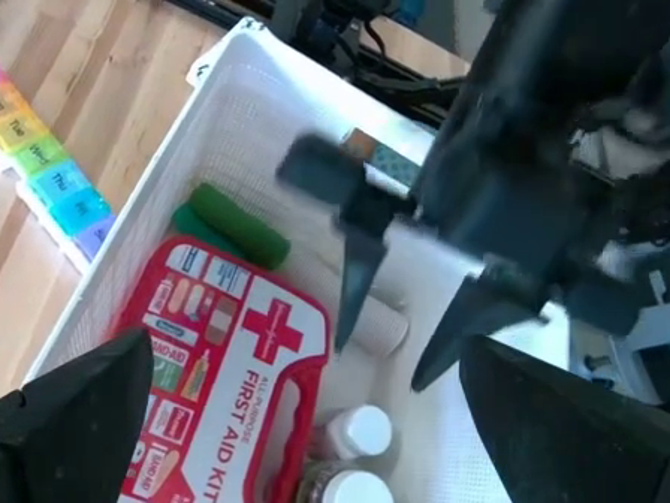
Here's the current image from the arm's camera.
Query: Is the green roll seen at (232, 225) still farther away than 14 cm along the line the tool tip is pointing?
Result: Yes.
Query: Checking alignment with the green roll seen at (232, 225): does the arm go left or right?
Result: Left.
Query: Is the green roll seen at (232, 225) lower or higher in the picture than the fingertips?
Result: Higher.
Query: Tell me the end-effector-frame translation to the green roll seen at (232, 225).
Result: 4.5 cm to the left, then 5.0 cm down, then 31.7 cm forward.
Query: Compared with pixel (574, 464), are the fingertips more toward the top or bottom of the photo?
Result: Top.
